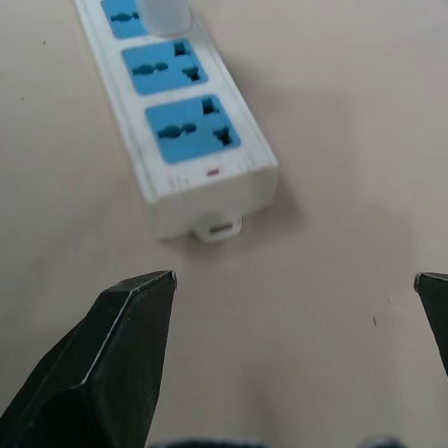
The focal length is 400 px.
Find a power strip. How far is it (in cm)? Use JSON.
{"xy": [204, 164], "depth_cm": 16.3}
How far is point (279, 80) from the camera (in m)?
0.241
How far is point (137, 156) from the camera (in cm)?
16.3
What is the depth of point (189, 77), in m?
0.194
